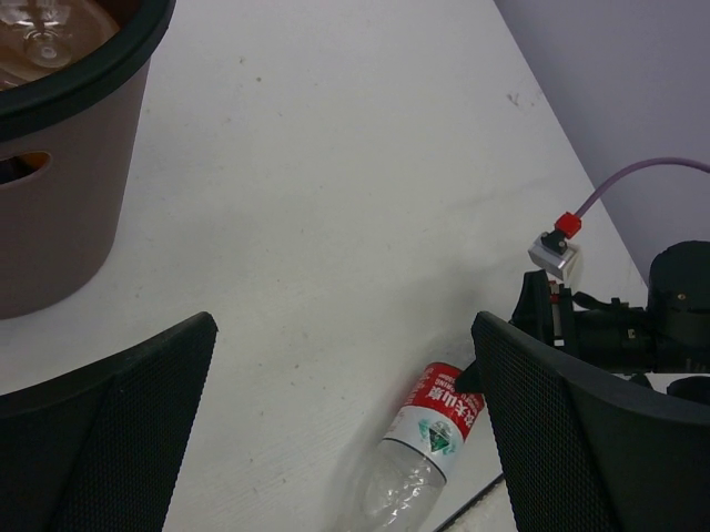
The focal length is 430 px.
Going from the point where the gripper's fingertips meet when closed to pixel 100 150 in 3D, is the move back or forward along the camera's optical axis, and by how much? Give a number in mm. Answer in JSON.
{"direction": "forward", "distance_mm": 32}

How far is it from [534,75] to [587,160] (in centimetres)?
18.0

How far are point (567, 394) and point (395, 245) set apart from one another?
401 mm

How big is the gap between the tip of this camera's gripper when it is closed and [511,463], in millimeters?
65

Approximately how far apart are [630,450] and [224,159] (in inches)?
16.40

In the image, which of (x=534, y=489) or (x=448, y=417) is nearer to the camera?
(x=534, y=489)

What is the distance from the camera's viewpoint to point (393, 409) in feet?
1.36

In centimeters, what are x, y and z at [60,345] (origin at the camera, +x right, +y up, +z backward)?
(-21.7, -5.5, -30.8)

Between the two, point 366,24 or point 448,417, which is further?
point 366,24

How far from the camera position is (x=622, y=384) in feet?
0.29

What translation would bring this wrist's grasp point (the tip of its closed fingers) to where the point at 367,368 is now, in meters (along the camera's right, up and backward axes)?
(0.014, -0.071, -0.269)

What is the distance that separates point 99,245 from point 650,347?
42.1 centimetres

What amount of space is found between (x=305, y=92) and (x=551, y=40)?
1.754 feet

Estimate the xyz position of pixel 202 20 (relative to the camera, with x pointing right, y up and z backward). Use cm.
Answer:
(-17.2, 26.9, -46.2)

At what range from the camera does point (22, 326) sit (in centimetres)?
30.1

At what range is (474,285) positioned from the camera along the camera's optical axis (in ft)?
1.71

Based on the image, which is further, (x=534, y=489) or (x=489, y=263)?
(x=489, y=263)

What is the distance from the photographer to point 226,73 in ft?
1.49

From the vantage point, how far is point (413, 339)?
0.45m

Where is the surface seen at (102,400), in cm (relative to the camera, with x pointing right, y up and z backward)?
(-5.1, -2.6, -8.4)

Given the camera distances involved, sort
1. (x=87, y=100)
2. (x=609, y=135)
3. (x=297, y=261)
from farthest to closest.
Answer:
(x=609, y=135) → (x=297, y=261) → (x=87, y=100)

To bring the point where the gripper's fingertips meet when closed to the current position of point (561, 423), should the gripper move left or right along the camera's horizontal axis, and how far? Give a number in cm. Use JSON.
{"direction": "right", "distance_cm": 5.0}

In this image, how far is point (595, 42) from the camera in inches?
28.33

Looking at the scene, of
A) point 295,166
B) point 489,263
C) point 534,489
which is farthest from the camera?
point 489,263

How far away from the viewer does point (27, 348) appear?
29.8 cm

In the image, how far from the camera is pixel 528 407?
10.5cm

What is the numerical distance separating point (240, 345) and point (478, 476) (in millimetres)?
274
